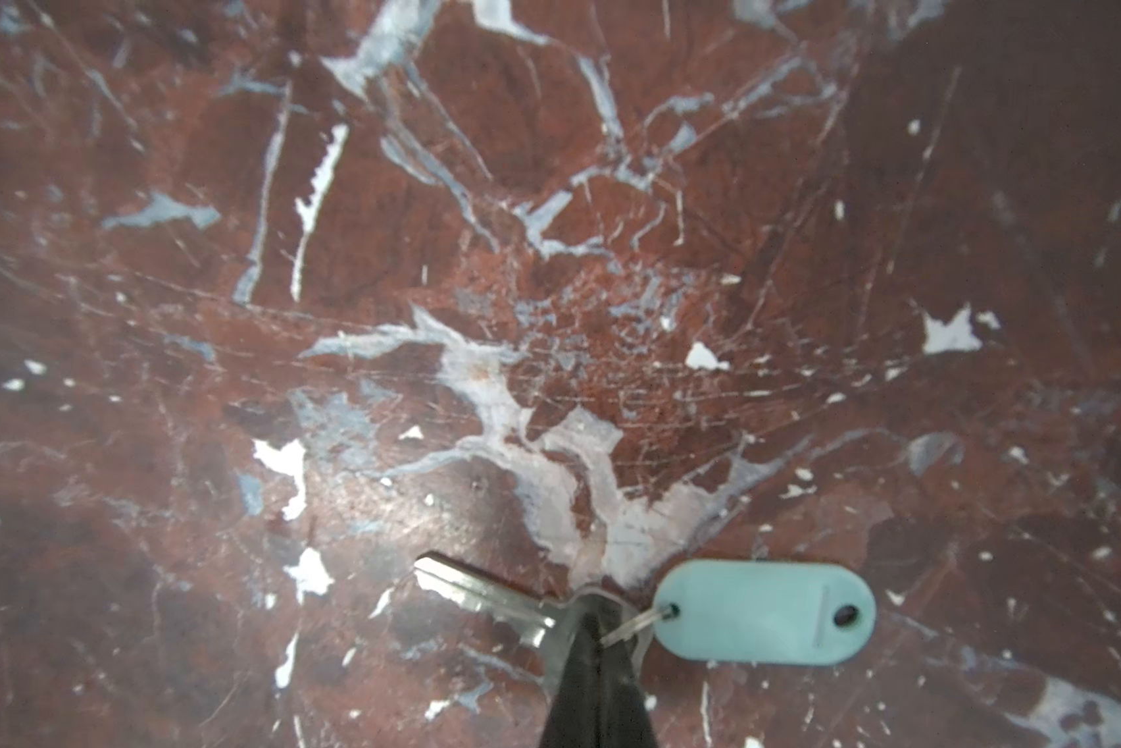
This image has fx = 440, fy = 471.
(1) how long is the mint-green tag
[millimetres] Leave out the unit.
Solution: 45
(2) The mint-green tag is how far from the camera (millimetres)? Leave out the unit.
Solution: 98
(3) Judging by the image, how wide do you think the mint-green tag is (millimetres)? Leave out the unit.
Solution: 22
